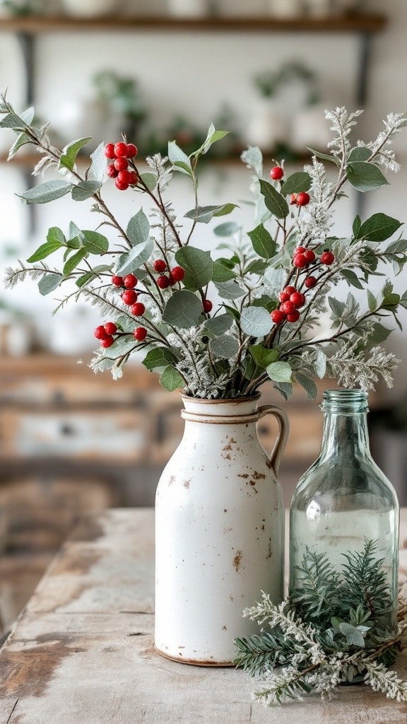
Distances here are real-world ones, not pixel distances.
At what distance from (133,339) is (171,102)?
2.34 m

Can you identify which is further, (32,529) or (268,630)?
(32,529)

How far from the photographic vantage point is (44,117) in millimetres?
2930

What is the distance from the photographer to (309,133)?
9.05 ft

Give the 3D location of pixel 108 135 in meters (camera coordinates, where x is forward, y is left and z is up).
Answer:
(2.82, 0.34, 0.81)

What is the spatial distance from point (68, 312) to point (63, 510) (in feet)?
2.32

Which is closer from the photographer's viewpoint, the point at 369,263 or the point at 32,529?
the point at 369,263

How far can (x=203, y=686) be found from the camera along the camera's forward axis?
28.9 inches

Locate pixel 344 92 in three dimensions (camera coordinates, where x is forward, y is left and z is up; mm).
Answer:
(2924, -522, 998)

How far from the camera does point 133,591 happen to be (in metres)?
1.03

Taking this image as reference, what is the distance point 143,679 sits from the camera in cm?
75

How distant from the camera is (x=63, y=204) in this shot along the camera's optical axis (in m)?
2.94

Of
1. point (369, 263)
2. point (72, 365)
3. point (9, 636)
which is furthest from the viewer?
point (72, 365)

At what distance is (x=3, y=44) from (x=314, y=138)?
3.92 ft

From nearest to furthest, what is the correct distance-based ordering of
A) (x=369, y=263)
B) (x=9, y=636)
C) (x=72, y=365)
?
(x=369, y=263), (x=9, y=636), (x=72, y=365)

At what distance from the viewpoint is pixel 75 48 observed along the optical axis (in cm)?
288

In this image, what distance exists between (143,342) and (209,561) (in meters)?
0.22

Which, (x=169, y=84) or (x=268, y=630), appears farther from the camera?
(x=169, y=84)

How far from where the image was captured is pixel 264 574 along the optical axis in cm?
77

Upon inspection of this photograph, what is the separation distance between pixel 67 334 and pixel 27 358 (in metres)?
0.22

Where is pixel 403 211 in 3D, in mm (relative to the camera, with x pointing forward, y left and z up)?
(2973, -751, 565)

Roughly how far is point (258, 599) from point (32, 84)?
2.56 metres

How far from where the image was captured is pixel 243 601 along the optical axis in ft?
2.51
